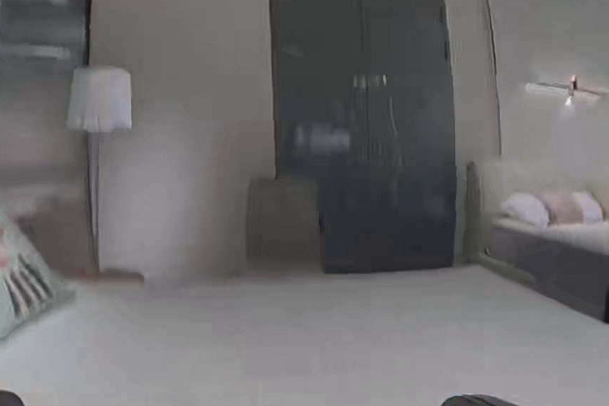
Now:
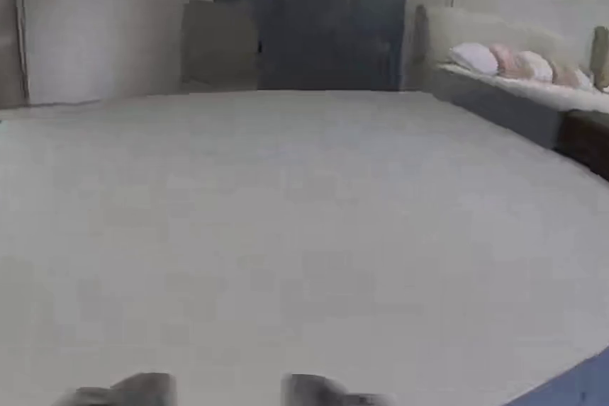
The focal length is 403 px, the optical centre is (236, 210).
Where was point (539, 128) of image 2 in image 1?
[591, 275]
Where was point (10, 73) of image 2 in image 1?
[80, 227]
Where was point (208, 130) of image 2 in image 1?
[274, 327]
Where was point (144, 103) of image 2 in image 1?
[212, 286]
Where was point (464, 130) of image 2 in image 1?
[514, 309]
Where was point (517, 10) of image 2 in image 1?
[562, 148]
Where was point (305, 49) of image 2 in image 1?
[363, 213]
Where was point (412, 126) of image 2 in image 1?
[464, 312]
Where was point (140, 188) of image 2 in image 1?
[213, 395]
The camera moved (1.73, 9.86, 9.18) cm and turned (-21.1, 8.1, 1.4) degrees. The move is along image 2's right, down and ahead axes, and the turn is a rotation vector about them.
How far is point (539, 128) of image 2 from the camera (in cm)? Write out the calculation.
Same point in image 1: (591, 275)
Lens distortion: too large to triangulate
Depth by eye ≈ 167.1 cm
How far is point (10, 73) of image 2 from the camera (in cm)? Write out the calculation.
Same point in image 1: (80, 227)
Lens distortion: too large to triangulate
Depth by eye ≈ 220.8 cm
